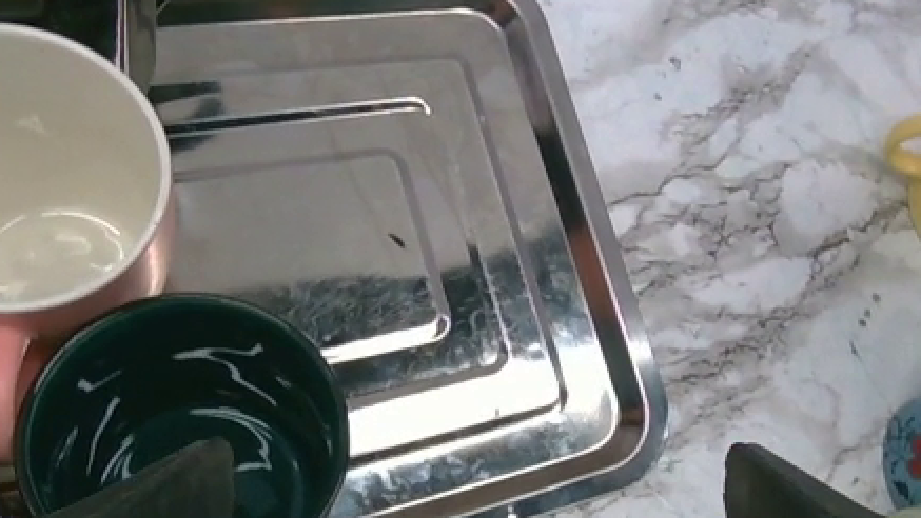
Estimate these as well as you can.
[request] Is the dark green mug at (167, 373) or the pink mug at (5, 169) located farther from the gripper's fingertips? Answer in JSON.
[reply] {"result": "pink mug"}
[request] To line up with the tray at (388, 180), should the gripper slide right or left? Answer in JSON.
[reply] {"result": "left"}
[request] The dark green mug at (167, 373) stays where it is. Does the tray at (388, 180) need to move up or down in the image to get there? Answer in JSON.
[reply] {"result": "down"}
[request] Advancing 30 cm: do the gripper fingertips stop short of the tray at (388, 180)? Answer in JSON.
[reply] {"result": false}
